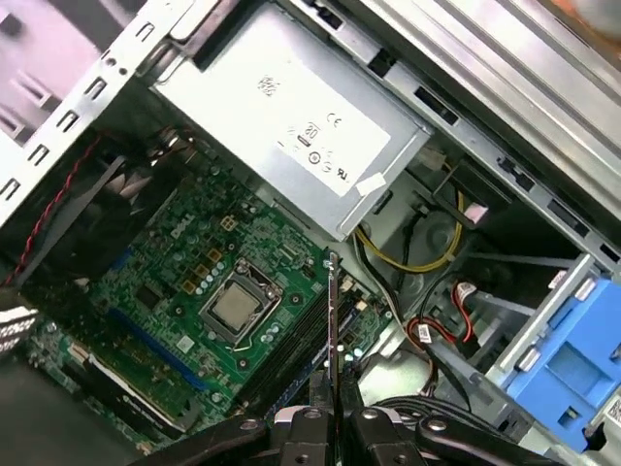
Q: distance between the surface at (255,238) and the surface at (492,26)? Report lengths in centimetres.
30.2

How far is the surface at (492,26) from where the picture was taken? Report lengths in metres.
0.364

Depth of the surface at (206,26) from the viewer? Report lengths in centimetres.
19.7

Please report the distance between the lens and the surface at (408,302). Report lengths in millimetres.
361

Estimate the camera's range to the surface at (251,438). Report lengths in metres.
0.103

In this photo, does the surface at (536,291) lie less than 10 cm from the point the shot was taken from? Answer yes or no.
No.

